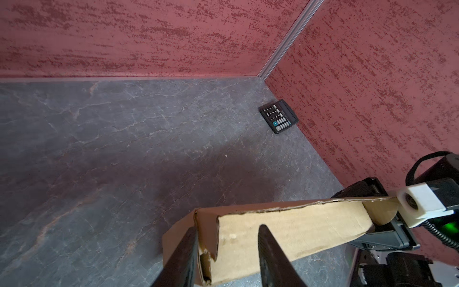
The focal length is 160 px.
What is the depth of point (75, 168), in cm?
27.7
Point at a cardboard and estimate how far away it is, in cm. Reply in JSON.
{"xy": [309, 226], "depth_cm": 20.0}
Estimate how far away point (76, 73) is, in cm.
36.8
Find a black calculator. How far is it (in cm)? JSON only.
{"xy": [279, 116], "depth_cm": 66.1}
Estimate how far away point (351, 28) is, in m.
0.59
